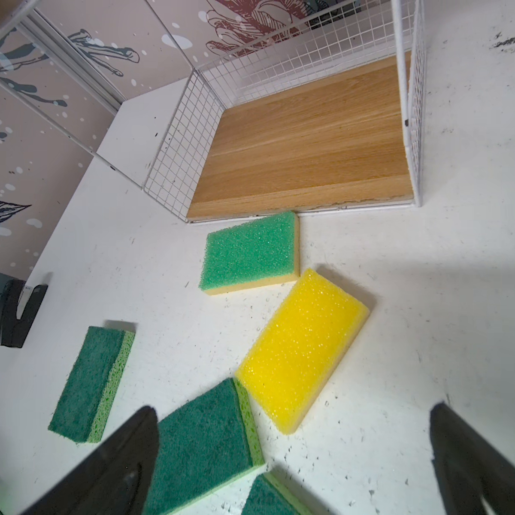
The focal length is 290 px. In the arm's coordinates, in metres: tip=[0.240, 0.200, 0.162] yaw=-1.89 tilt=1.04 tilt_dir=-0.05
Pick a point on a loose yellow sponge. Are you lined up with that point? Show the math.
Loose yellow sponge: at (303, 348)
Where the gripper would land if lowered straight down: (376, 423)
Offset right in the picture ≈ -0.049 m
Offset up in the picture ≈ 0.053 m
Picture right, in the arm's axes = (cos(yaw), sin(yaw)) = (cos(-1.89), sin(-1.89)) = (-0.314, -0.949)
Picture up, in the arm's axes = (-sin(yaw), cos(yaw)) = (0.949, -0.314)
Move = offset right × picture right + offset up × picture up = -0.049 × (-0.314, -0.949) + 0.053 × (0.949, -0.314) = (0.066, 0.030) m
Target = tip + move = (0.240, 0.200) + (0.066, 0.030) = (0.306, 0.230) m
Length of the move = √(0.066² + 0.030²) = 0.072 m
Lined up (within 0.02 m)? 0.072 ≥ 0.02, so no
